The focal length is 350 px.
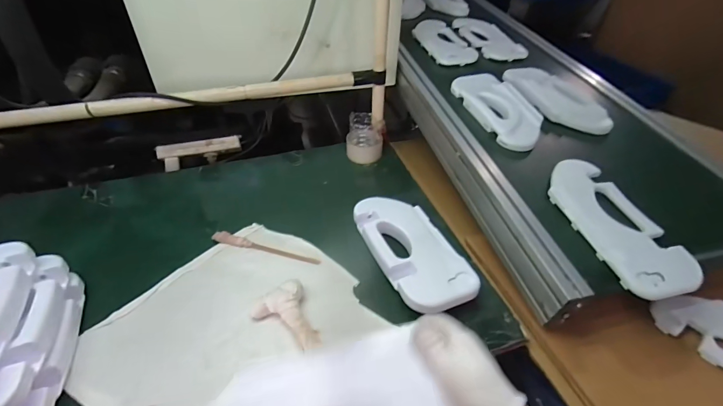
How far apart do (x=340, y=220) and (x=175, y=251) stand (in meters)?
0.301

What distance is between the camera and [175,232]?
66.3cm

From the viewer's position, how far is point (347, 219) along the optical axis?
68.8 centimetres

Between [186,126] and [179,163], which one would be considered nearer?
[179,163]

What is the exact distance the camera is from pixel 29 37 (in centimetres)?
55.5

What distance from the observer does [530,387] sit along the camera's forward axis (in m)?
0.543

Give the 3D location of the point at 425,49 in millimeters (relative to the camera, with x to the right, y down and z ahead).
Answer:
(173, -413, 951)

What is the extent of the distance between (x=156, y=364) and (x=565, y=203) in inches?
25.65

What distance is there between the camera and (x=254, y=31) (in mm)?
811

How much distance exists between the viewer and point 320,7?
735mm

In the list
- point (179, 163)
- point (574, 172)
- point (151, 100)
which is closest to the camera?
point (574, 172)

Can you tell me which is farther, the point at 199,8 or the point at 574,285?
the point at 199,8

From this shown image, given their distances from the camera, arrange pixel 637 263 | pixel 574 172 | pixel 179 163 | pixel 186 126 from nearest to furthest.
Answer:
1. pixel 637 263
2. pixel 574 172
3. pixel 179 163
4. pixel 186 126

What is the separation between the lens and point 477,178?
2.045 ft

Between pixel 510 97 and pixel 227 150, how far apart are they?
2.265 feet

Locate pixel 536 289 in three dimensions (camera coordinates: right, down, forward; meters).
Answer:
(0.255, 0.127, 0.513)

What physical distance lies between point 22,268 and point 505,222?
695mm

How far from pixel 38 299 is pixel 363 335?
17.22 inches

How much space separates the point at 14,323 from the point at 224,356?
24.7 cm

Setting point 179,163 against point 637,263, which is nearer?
point 637,263

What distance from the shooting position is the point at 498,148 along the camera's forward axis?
688mm

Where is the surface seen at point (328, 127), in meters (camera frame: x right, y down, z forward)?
(-0.205, -0.475, 2.216)

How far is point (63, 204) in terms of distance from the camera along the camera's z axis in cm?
71.1
